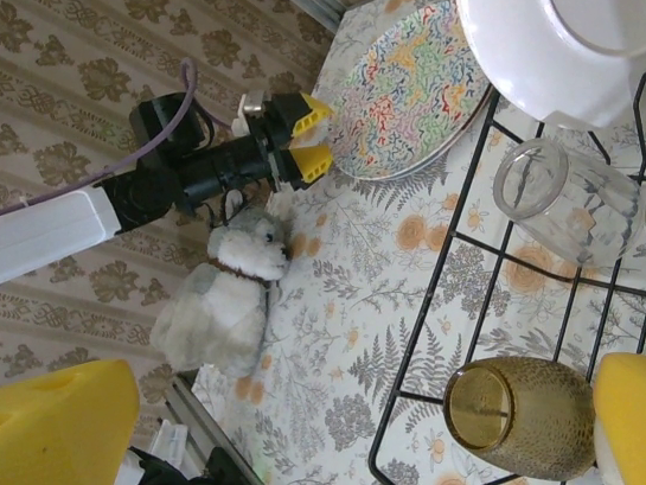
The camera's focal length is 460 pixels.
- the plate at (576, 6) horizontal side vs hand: Right
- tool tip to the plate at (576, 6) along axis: 23.0 cm
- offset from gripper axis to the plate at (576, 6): Right by 13.1 cm, up by 6.2 cm
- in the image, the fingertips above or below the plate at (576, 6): Below
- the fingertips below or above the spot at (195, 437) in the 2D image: Above
